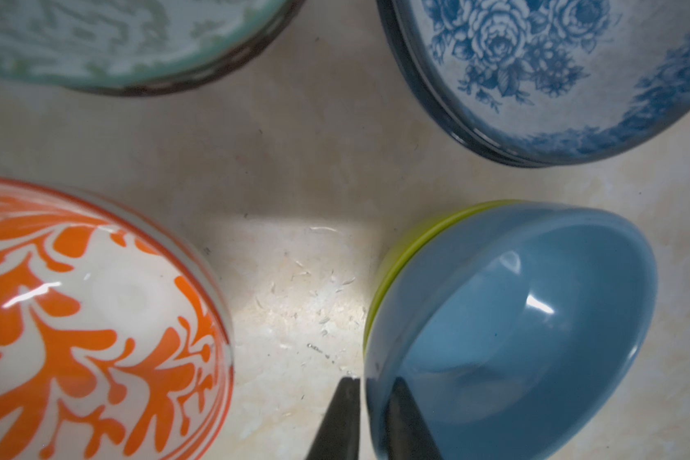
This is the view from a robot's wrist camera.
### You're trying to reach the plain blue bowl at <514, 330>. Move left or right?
right

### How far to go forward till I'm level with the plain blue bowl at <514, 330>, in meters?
0.037 meters

